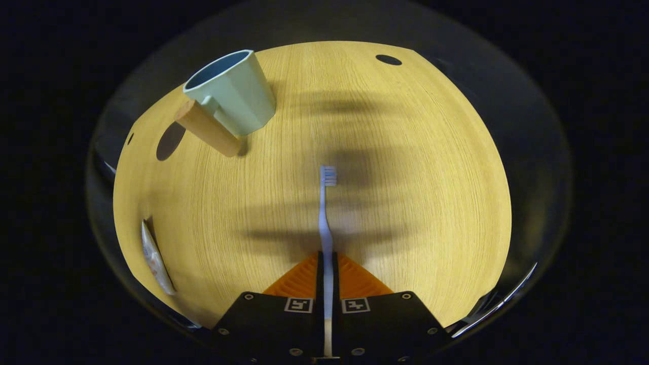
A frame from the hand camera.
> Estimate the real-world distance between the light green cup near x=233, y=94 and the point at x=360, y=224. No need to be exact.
Roughly 18 cm
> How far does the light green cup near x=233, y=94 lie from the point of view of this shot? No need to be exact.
Roughly 11 cm
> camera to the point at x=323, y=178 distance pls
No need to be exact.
Roughly 15 cm
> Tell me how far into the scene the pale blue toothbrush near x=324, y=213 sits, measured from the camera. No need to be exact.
Roughly 15 cm
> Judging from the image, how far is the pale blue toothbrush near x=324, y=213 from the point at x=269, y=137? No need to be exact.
Roughly 11 cm
